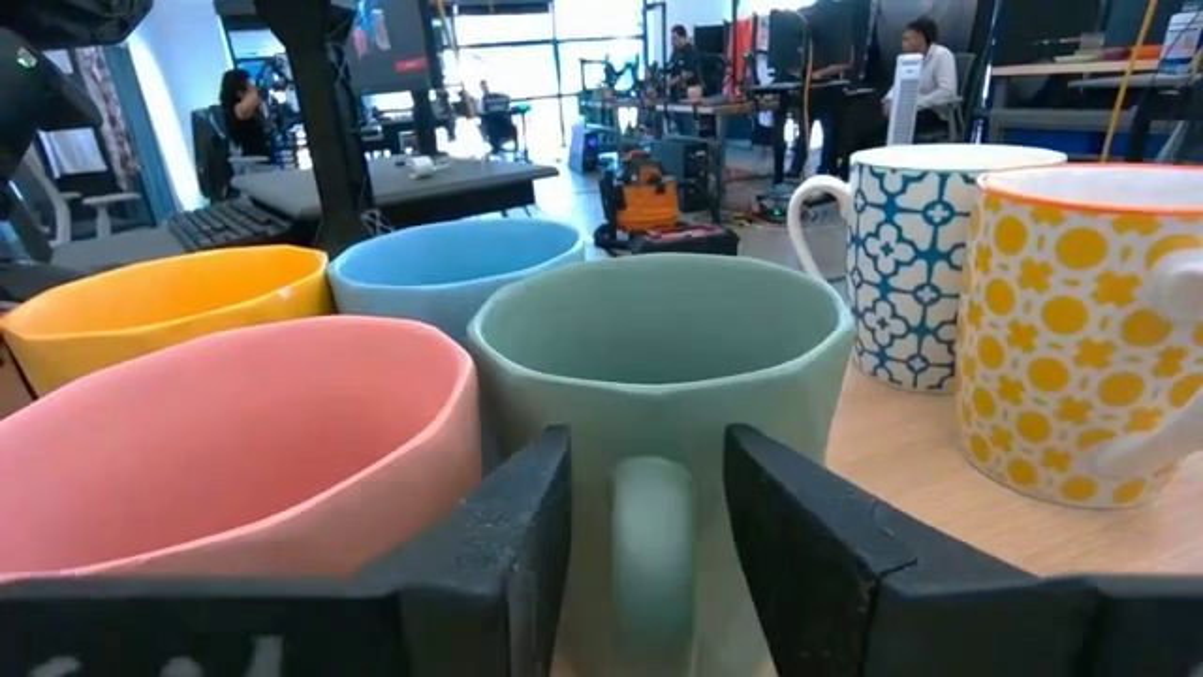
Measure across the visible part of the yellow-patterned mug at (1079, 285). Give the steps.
Physical span ~ 12.6 cm
Endpoints: (1079, 164), (1079, 504)
Span in the image = 504 - 164 = 340 px
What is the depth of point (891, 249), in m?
0.267
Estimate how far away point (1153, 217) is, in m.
0.165
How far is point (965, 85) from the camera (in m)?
4.438
